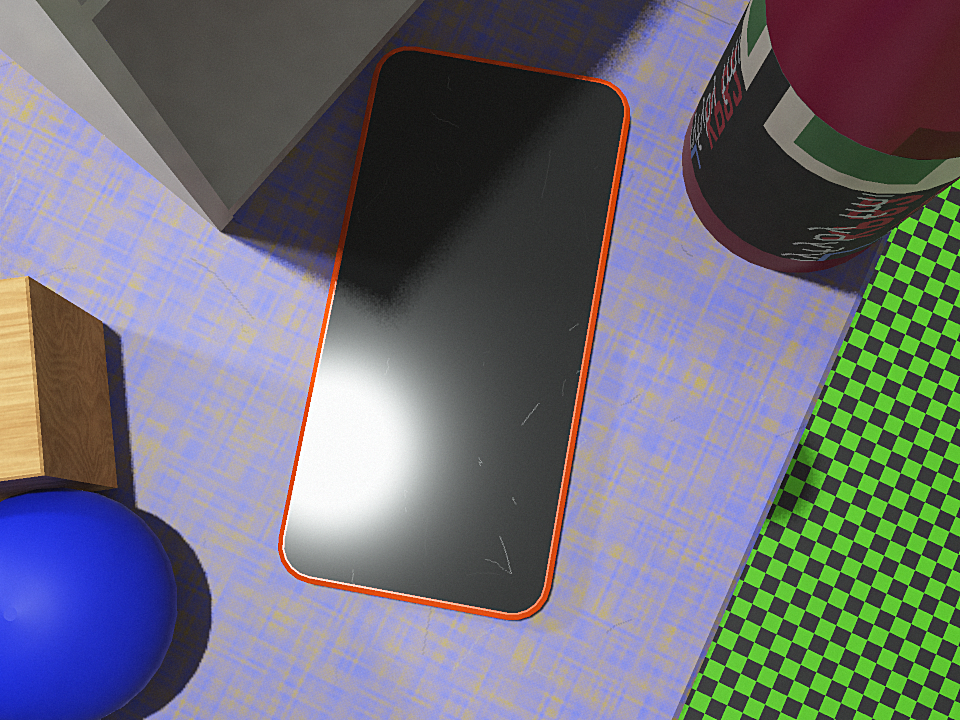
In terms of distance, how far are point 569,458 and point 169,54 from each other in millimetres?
167

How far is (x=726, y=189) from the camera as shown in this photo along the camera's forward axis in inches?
12.86

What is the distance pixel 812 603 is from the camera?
112.0 cm

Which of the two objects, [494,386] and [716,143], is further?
[494,386]

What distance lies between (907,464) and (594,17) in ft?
2.86

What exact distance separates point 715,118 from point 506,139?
2.65 inches

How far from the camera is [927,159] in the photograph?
0.26m

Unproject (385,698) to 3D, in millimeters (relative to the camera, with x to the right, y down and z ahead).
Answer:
(-26, 94, 340)

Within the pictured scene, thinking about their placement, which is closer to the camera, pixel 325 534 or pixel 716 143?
pixel 716 143

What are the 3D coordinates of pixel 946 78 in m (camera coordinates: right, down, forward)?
(0.087, -0.052, 0.229)

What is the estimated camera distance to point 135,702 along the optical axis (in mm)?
340

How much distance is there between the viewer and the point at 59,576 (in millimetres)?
288

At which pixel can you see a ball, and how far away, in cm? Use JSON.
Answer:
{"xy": [79, 605], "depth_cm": 28.7}

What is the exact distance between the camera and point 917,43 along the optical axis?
226 millimetres

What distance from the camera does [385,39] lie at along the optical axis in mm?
367

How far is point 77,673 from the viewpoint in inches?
11.36

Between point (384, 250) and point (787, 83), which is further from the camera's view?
point (384, 250)

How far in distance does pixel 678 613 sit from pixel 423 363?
10.0cm
